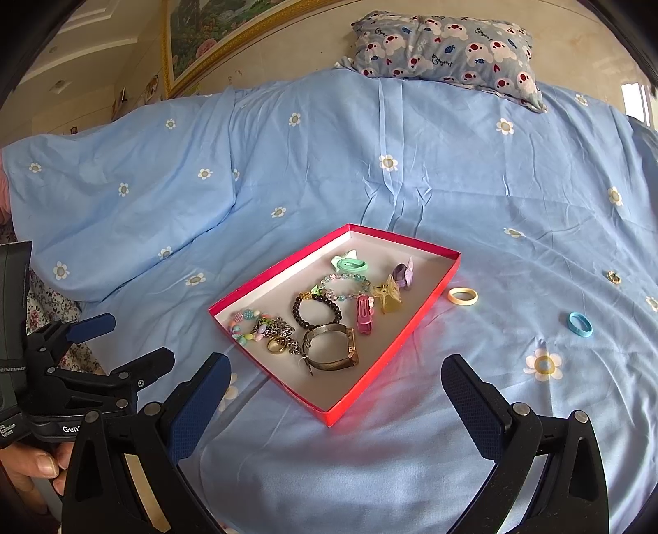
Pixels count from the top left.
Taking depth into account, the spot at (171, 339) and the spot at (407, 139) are 646 mm apart.
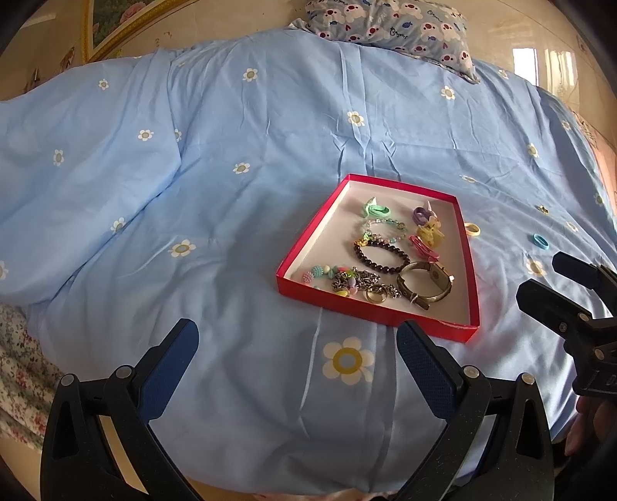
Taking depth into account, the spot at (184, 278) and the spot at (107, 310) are 143 mm apart.
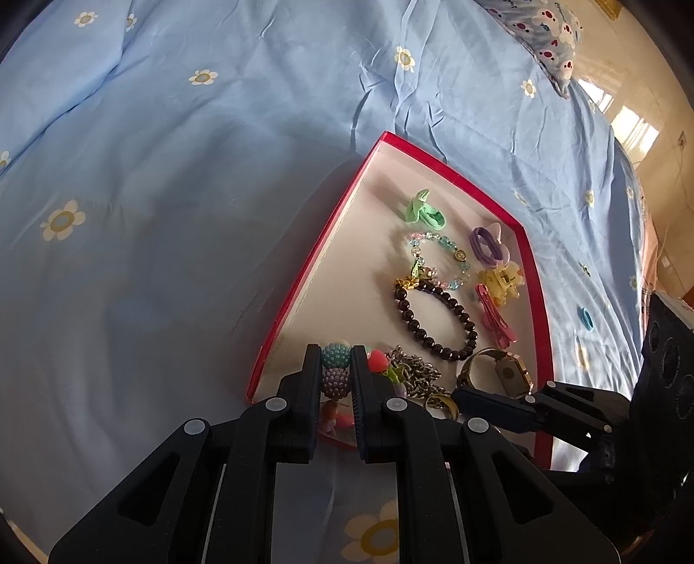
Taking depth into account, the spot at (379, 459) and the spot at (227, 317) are 104 mm apart.
